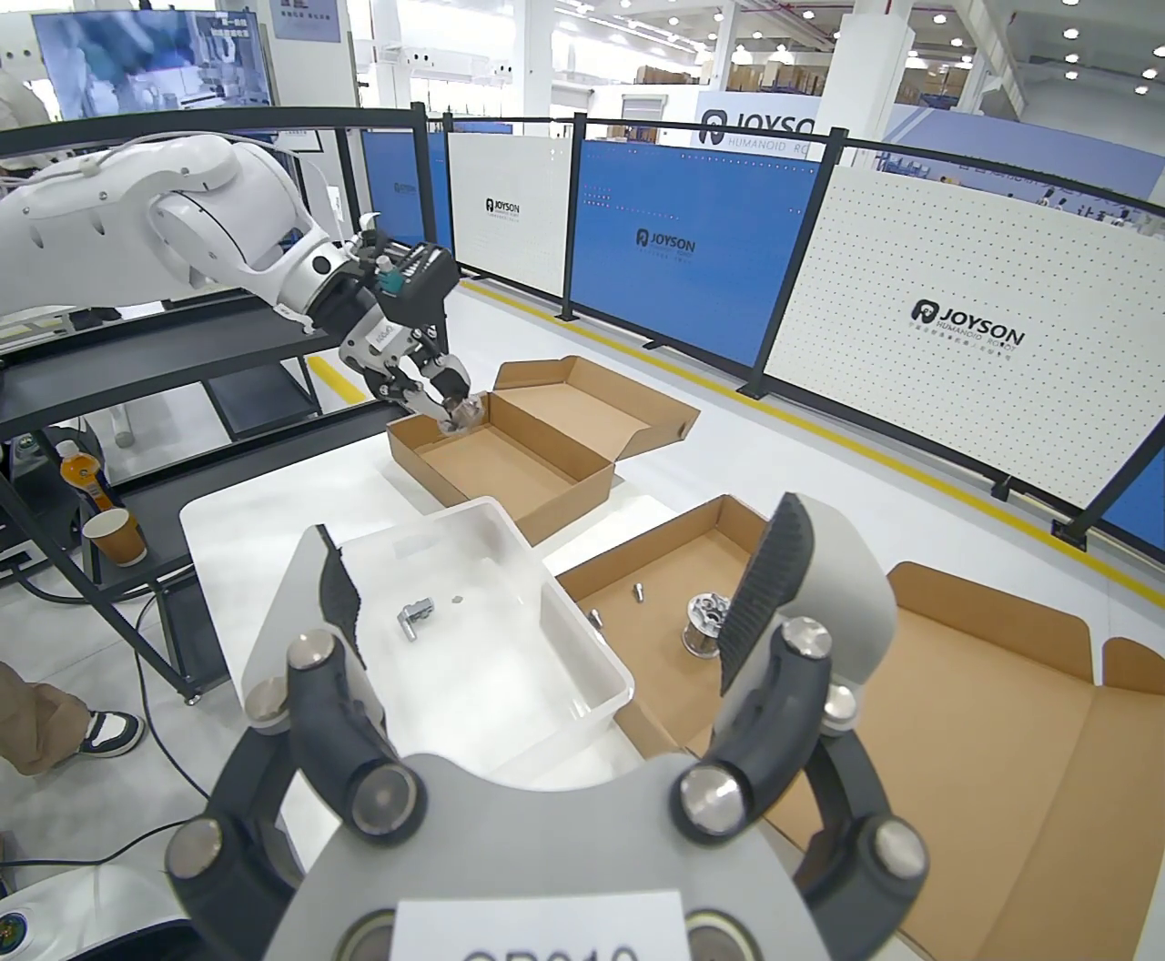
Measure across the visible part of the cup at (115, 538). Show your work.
Physical size ≈ 10.9 cm
Edge pixels: (99, 512), (132, 564)
Size in pixels = √((132 − 99)² + (564 − 512)²) = 62 px
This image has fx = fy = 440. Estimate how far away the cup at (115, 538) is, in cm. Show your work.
Depth = focal length × physical size ÷ size in pixels = 440 × 10.9 ÷ 62 = 77.4 cm
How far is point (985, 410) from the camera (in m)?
1.523
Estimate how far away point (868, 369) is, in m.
1.751
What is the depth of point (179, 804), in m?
0.762
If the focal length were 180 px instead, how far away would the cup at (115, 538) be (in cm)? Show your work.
Depth = focal length × physical size ÷ size in pixels = 180 × 10.9 ÷ 62 = 31.6 cm
